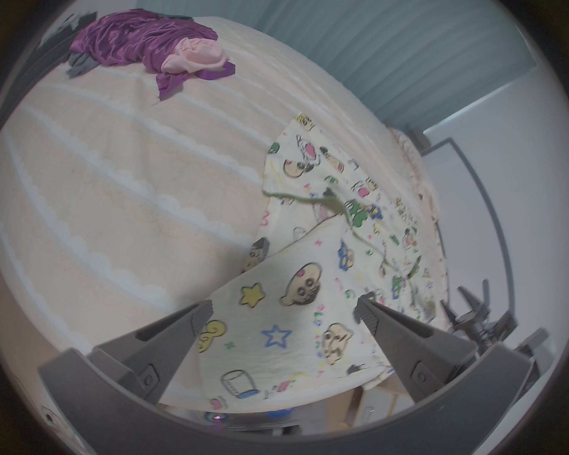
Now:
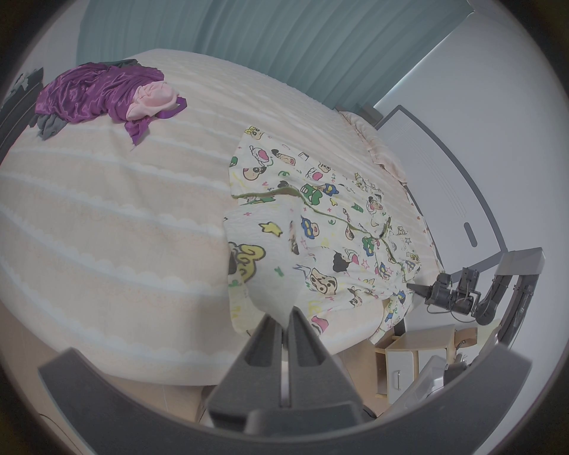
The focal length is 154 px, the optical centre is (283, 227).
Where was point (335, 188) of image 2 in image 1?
[380, 212]
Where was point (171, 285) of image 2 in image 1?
[153, 297]
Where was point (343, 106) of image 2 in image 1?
[393, 122]
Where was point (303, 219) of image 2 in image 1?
[342, 244]
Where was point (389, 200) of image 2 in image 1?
[421, 235]
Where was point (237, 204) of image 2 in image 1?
[268, 204]
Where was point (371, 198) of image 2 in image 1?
[407, 230]
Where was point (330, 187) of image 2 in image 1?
[376, 209]
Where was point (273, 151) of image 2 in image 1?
[322, 149]
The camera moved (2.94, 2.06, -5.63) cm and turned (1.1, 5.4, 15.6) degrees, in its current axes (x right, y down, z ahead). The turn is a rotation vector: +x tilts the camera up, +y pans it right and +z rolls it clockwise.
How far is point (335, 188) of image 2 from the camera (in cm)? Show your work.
Match in image 1: (380, 212)
Lens distortion: too large to triangulate
Depth ≈ 33.9 cm
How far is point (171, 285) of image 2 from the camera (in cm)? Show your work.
Match in image 1: (153, 297)
Lens distortion: too large to triangulate
Depth ≈ 13.8 cm
